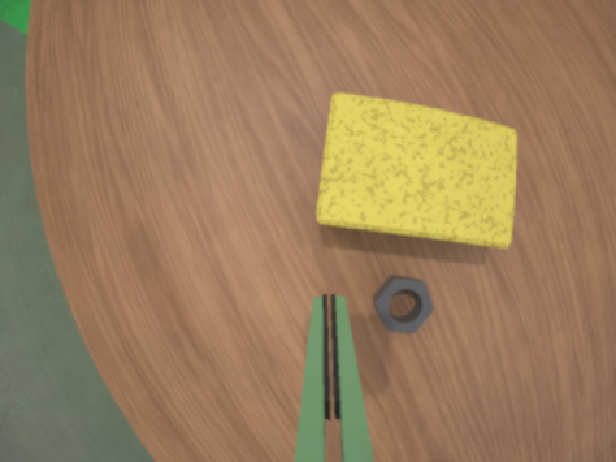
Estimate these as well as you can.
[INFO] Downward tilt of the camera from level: 86°
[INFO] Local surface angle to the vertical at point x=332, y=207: 90°
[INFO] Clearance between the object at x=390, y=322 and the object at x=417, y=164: 2.0 cm
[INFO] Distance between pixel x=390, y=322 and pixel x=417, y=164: 7.4 cm
